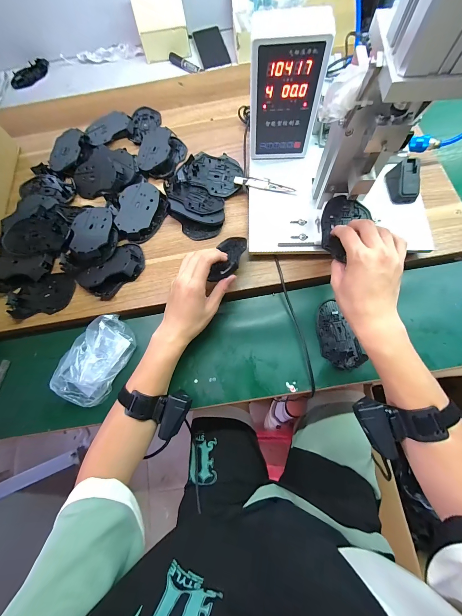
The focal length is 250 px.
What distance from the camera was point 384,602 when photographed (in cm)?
26.5

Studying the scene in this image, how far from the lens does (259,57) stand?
1.118ft

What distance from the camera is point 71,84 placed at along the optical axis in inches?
28.34

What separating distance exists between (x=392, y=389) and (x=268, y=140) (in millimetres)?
451

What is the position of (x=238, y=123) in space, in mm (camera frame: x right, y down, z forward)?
(17, -424, 563)

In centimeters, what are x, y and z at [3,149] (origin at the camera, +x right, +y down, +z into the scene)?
(-50.0, -34.8, 53.8)

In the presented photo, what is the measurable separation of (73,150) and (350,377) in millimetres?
725

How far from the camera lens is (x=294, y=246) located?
1.366 ft

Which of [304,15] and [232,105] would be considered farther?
[232,105]

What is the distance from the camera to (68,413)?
18.85 inches

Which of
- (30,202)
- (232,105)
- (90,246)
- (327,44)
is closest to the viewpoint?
(327,44)

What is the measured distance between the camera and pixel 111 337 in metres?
0.410

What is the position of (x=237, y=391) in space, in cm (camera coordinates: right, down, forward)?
(1.0, 13.9, 40.7)

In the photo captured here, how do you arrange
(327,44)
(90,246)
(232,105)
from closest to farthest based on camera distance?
(327,44)
(90,246)
(232,105)

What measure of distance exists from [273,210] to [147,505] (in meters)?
1.158

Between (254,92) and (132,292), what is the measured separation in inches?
14.93

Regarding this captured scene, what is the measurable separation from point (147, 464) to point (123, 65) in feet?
4.507

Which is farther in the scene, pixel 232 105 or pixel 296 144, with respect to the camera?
pixel 232 105

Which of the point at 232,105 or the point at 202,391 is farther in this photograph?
the point at 232,105

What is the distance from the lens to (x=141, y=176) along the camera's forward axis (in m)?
0.529

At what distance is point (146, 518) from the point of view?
3.121 ft

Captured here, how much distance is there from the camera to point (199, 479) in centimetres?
47.9

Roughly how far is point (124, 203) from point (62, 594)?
52.8 centimetres
